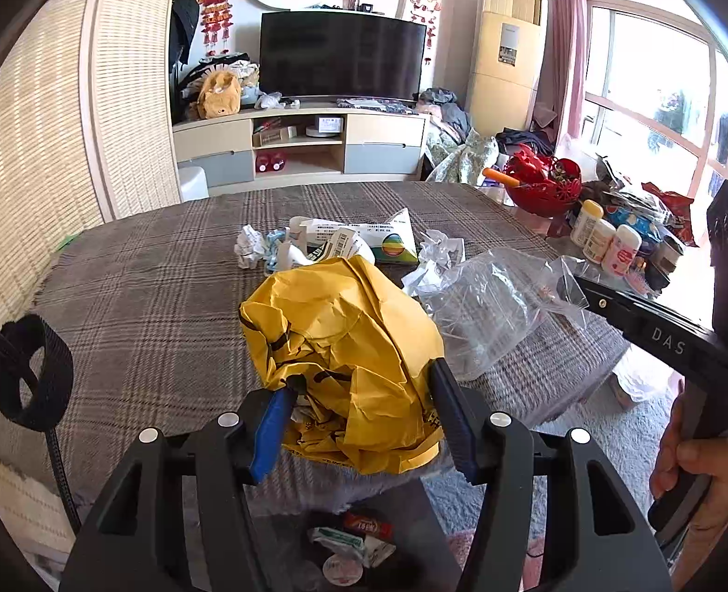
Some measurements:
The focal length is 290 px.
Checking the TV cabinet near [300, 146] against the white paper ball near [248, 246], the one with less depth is the white paper ball.
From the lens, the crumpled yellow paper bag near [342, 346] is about 0.102 meters away.
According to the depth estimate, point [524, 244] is 0.442 meters from the camera.
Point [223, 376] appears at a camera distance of 0.223 meters.
